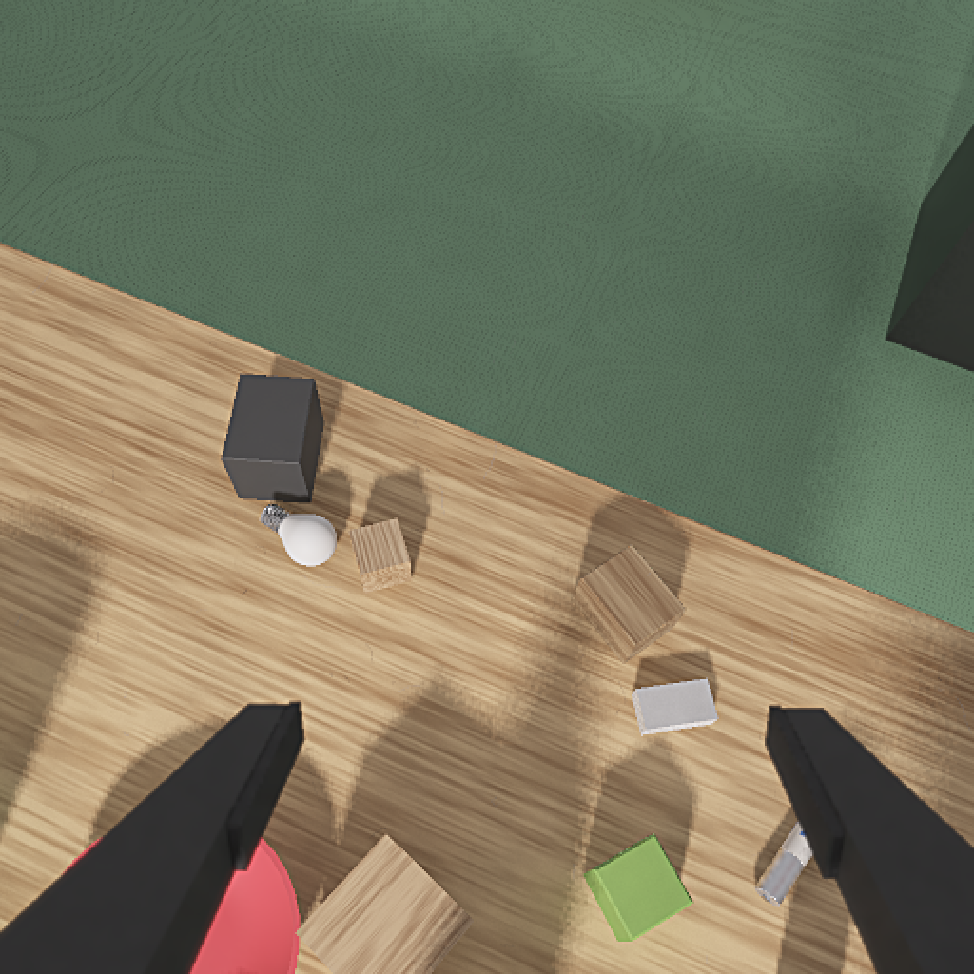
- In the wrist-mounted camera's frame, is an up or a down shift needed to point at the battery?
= down
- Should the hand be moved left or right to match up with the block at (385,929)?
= left
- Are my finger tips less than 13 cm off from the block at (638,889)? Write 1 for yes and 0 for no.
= 0
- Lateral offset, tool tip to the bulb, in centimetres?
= left: 12.9
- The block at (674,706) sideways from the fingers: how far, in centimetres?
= right: 7.8
